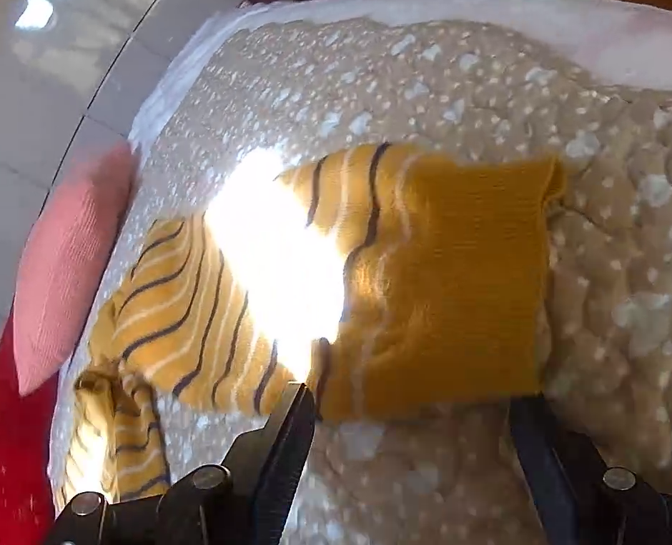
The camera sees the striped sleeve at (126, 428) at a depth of 29 centimetres.
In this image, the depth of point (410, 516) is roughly 12 centimetres.
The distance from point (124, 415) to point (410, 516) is 26 centimetres.
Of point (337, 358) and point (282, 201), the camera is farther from point (282, 201).
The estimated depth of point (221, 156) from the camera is 36 centimetres.
